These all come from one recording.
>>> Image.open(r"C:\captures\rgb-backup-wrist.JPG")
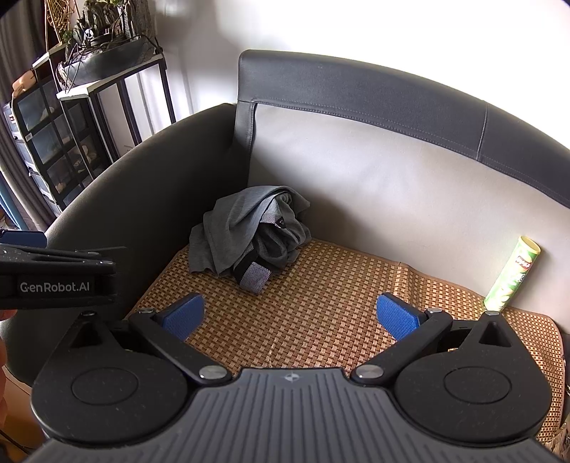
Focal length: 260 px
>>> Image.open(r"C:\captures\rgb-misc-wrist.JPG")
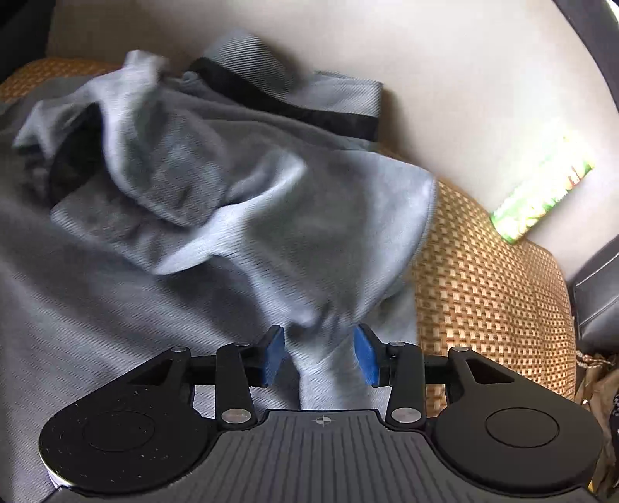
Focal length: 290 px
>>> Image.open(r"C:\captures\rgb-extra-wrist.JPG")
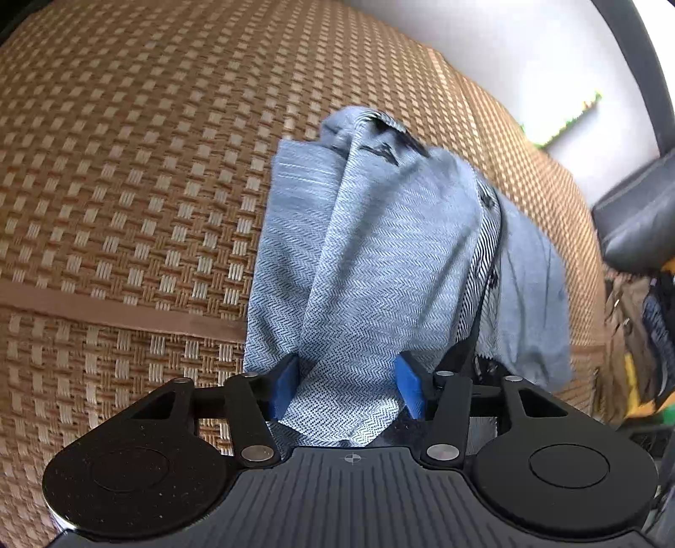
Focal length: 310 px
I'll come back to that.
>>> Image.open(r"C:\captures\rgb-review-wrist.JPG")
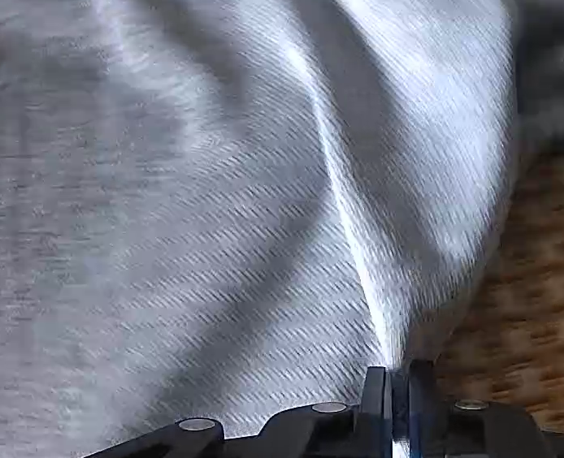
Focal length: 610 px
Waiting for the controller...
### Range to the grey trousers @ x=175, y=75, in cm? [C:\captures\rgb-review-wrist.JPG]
Somewhere near 19.4 cm.

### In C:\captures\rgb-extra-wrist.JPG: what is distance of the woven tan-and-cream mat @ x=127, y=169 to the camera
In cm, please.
Looks like 16.5 cm.

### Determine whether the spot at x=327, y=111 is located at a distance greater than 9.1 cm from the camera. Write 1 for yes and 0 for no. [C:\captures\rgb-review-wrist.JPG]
1

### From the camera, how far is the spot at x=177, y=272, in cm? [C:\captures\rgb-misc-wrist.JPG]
16.1 cm from the camera.

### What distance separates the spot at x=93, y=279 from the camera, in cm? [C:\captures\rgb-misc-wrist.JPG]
13.5 cm.

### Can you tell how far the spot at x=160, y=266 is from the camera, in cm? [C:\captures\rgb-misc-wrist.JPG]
15.6 cm from the camera.

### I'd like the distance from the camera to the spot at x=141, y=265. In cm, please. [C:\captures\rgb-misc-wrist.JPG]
About 15.2 cm from the camera.

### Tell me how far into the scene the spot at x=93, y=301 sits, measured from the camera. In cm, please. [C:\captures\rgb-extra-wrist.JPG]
14.6 cm, roughly.

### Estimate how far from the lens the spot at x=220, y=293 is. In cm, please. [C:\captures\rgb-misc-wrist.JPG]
About 16.8 cm.

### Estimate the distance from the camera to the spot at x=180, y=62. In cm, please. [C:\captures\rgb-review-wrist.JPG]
It's roughly 19.6 cm from the lens.

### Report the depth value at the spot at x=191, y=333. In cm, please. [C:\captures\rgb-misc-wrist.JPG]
14.9 cm from the camera.

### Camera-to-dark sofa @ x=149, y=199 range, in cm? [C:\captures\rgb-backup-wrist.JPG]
Close to 52.6 cm.

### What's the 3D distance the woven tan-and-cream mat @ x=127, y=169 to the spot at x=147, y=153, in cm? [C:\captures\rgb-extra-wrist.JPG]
Just about 1.9 cm.

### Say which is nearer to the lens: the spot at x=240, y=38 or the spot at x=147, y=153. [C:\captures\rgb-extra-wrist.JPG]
Should be the spot at x=147, y=153.

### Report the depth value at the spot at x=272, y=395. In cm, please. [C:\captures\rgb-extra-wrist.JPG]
Roughly 9.6 cm from the viewpoint.

